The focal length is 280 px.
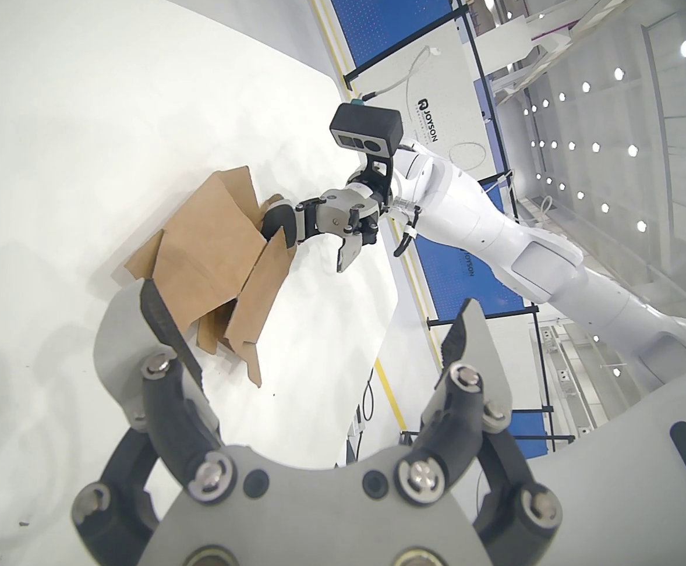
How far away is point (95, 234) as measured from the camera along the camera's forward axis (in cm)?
17.3

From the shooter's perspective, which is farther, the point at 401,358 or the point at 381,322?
the point at 401,358

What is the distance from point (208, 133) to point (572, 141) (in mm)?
7102

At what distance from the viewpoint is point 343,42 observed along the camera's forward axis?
2629 millimetres

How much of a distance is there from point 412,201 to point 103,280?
37.5 centimetres

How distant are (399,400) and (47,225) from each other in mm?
2431

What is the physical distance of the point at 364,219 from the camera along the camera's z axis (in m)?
0.32

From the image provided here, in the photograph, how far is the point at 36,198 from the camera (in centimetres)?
14.5

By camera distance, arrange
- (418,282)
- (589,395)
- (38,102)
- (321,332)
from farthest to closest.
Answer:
(589,395), (418,282), (321,332), (38,102)

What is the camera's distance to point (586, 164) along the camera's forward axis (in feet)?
16.78

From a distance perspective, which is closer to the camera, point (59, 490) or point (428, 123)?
point (59, 490)

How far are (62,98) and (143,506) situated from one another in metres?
0.26

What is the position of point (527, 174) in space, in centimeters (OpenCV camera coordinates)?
(376.6, -221.8, 586.6)

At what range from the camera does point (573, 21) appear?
12.933ft

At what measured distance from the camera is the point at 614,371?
169.02 inches

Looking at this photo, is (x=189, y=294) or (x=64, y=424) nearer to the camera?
(x=64, y=424)

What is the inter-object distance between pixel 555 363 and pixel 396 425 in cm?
369.5

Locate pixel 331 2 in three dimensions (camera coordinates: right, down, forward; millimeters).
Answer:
(-102, -2676, 2537)

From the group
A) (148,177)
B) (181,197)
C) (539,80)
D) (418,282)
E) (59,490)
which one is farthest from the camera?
(539,80)

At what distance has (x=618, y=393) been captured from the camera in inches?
164.84

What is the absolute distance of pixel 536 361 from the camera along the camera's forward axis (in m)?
3.19

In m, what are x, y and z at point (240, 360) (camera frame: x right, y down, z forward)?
(-0.102, 0.078, 0.270)

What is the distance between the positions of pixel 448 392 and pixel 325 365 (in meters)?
0.35
